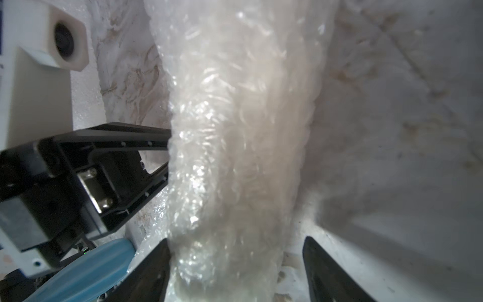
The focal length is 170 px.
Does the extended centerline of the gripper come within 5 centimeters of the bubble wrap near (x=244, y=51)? No
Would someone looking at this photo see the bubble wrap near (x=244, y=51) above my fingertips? Yes
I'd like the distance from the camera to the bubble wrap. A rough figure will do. About 6 centimeters
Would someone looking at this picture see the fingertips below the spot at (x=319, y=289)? No
